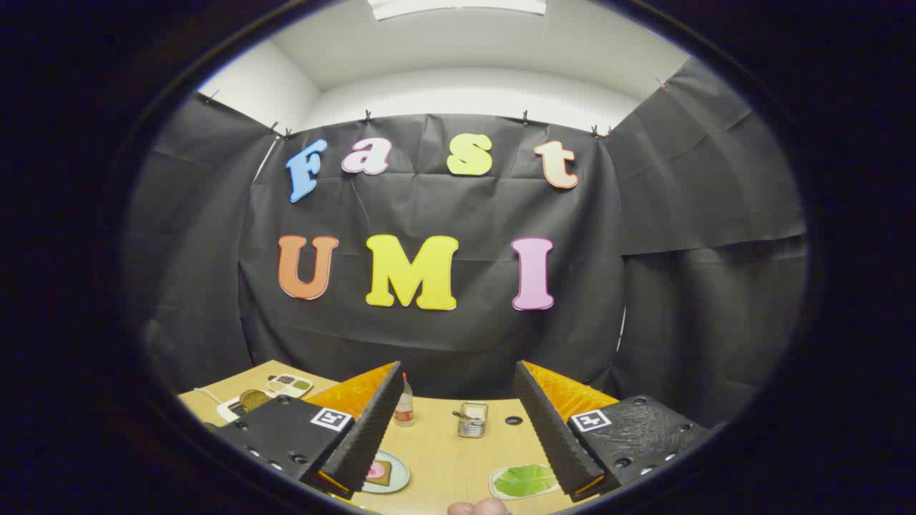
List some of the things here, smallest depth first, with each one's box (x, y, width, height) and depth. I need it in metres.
- small square container: [458, 401, 30, 37], 0.476 m
- clear bottle: [394, 372, 20, 55], 0.485 m
- orange letter: [278, 235, 60, 65], 0.837 m
- pink letter: [511, 237, 43, 73], 0.855 m
- yellow letter: [366, 235, 93, 75], 0.875 m
- blue letter: [286, 139, 41, 63], 0.877 m
- pink letter: [341, 137, 51, 38], 0.896 m
- yellow letter: [447, 133, 45, 42], 0.915 m
- orange letter: [534, 140, 44, 49], 0.918 m

